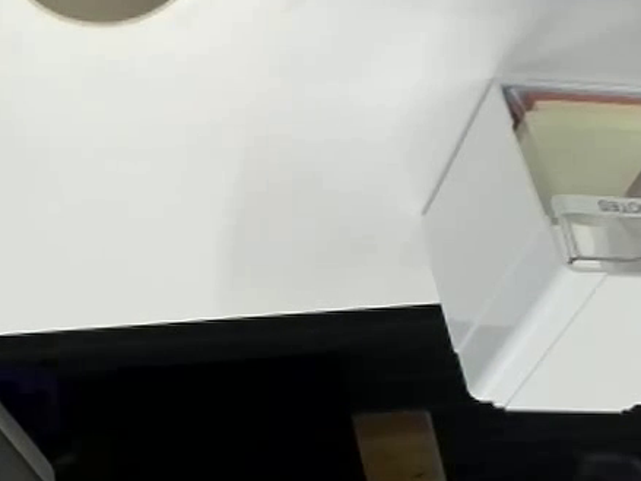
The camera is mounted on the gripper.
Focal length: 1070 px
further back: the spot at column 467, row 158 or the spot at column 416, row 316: spot at column 416, row 316
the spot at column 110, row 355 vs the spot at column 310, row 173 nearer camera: spot at column 310, row 173
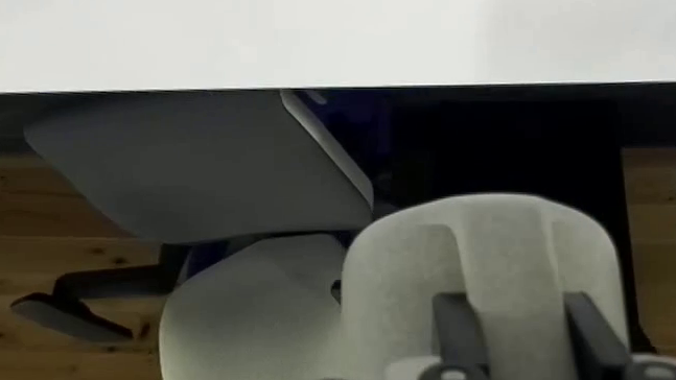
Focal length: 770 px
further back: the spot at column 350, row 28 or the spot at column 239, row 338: spot at column 239, row 338
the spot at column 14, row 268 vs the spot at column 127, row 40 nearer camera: spot at column 127, row 40
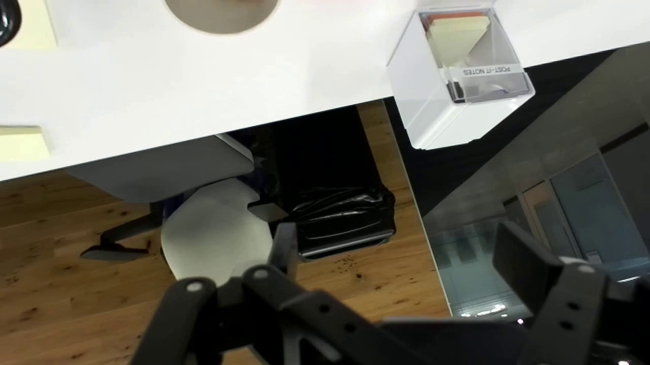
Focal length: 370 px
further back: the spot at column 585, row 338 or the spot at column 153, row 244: spot at column 153, row 244
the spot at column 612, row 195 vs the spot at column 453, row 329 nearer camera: spot at column 453, row 329
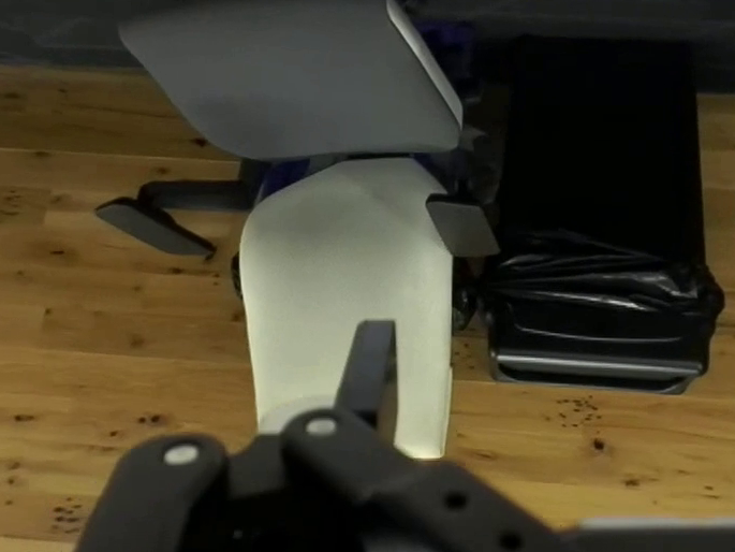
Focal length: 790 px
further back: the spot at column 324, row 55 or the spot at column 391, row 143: spot at column 391, row 143
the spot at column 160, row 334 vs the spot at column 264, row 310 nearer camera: spot at column 264, row 310
